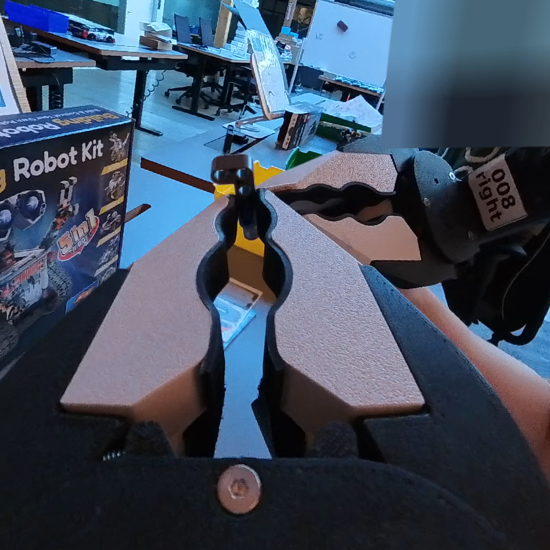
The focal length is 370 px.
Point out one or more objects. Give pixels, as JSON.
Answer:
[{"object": "yellow bin", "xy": [242, 242]}]

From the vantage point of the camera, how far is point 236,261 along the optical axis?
0.624 metres

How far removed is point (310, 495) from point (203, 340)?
0.113ft

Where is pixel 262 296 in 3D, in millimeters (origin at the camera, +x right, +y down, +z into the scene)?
(-21, 26, 568)

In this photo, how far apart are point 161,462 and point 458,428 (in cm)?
4.7

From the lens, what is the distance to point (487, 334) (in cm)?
180.2

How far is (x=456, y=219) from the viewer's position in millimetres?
232

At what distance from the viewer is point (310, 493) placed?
0.178ft

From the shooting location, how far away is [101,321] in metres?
0.080

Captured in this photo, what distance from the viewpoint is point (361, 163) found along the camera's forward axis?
0.653 feet

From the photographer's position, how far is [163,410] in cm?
6.9

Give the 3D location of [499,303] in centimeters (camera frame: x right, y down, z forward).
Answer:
(73.2, 7.5, 129.0)

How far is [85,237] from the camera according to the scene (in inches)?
15.04
